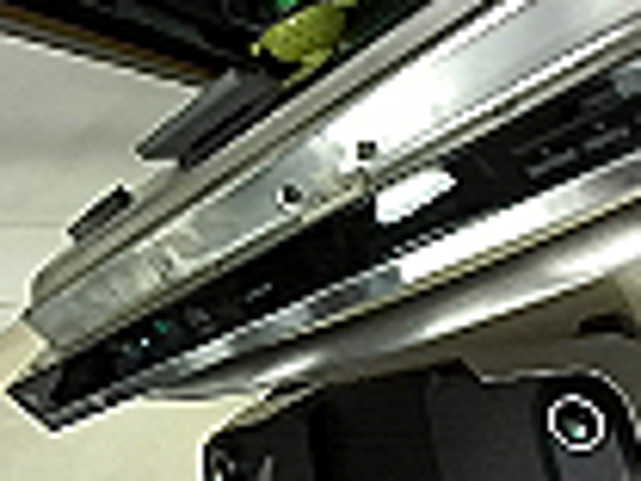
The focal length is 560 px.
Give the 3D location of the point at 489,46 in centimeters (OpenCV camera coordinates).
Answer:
(6.7, -7.7, 21.5)

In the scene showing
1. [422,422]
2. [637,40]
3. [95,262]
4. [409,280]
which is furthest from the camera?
[422,422]

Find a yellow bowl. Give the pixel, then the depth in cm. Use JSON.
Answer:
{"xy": [305, 33], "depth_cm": 75.0}

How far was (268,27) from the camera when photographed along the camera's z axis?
798mm

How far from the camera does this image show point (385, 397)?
0.773 metres

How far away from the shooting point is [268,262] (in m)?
0.264

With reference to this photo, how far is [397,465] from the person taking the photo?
2.422 ft

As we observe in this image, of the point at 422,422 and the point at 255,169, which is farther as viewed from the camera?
the point at 422,422

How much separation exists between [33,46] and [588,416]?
2.275 ft

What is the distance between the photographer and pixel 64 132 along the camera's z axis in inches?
30.80

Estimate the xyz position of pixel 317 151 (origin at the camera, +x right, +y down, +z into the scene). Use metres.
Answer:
(-0.001, -0.045, 0.283)

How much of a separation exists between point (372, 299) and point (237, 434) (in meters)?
0.699

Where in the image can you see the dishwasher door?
(465, 212)

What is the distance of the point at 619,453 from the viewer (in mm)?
542

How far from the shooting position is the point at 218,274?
281 millimetres

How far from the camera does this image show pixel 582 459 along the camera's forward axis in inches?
22.09

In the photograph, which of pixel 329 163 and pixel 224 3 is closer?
pixel 329 163

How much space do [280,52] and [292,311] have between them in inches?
23.28

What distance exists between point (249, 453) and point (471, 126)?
2.431ft
